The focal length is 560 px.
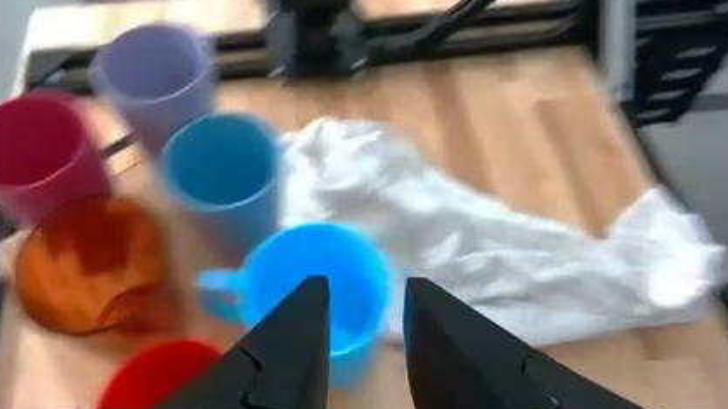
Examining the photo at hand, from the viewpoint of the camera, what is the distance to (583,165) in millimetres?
678

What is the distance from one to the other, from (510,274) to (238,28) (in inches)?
19.73

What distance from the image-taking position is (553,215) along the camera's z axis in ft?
2.089

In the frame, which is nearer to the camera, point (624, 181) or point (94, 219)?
point (94, 219)

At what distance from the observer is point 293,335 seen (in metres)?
0.077

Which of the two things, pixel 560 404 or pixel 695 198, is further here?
pixel 695 198

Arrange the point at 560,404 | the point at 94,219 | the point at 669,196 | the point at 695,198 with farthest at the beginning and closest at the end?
1. the point at 695,198
2. the point at 669,196
3. the point at 94,219
4. the point at 560,404

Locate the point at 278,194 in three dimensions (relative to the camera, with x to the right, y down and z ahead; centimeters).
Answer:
(-5.6, -0.6, 36.3)

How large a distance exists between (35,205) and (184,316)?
0.134 meters

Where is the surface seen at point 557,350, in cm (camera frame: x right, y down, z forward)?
(18.5, 14.1, 55.1)

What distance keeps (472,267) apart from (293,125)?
284mm

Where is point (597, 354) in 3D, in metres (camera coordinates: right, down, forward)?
(0.222, 0.144, 0.551)

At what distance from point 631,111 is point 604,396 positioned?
0.745 m

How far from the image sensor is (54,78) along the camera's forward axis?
27.97 inches

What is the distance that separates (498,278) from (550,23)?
1.392 ft

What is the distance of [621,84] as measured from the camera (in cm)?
73.5

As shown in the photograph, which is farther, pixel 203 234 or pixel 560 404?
pixel 203 234

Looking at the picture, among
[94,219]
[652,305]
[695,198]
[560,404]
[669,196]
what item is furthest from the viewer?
[695,198]

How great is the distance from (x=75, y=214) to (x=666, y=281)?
0.507m

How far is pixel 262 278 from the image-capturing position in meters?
0.335

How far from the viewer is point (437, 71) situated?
754 millimetres

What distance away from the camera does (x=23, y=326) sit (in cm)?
54.3

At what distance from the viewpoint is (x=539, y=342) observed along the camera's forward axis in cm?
53.5
